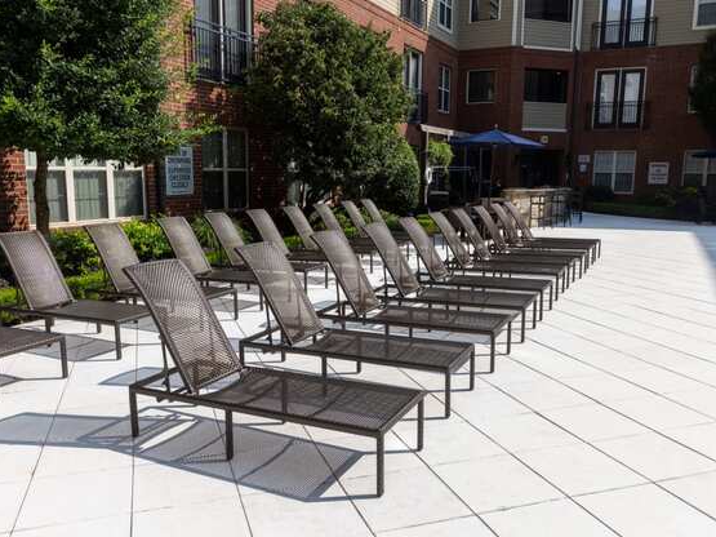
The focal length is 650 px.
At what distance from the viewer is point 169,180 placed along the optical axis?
451 inches

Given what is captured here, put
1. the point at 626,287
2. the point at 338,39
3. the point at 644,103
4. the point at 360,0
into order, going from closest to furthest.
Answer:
the point at 626,287
the point at 338,39
the point at 360,0
the point at 644,103

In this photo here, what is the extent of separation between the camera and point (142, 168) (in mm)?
10920

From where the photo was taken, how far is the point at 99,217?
401 inches

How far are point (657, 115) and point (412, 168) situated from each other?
1677 cm

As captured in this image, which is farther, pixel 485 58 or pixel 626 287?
pixel 485 58

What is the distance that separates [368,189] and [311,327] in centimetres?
1040

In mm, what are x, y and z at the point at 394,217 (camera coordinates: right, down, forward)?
(855, -1211, 15483)

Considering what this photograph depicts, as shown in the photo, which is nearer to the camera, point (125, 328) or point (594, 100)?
point (125, 328)

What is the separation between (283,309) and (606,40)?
92.1 feet

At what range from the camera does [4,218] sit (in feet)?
27.8

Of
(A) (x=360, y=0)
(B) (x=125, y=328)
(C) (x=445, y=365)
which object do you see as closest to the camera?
(C) (x=445, y=365)

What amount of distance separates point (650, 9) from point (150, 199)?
24.7 meters

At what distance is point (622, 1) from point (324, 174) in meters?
22.3

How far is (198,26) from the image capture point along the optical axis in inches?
471

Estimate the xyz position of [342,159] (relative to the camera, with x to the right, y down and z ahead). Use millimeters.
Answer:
(-294, -2055, 12240)

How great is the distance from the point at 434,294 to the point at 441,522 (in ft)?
12.9

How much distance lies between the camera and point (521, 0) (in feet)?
90.5

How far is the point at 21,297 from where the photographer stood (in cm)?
651

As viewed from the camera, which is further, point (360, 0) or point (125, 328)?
point (360, 0)

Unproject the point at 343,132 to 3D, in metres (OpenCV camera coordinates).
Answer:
(-0.26, -2.50, 11.91)

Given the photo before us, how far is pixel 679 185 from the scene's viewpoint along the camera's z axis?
2746 cm

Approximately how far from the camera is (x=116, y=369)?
216 inches
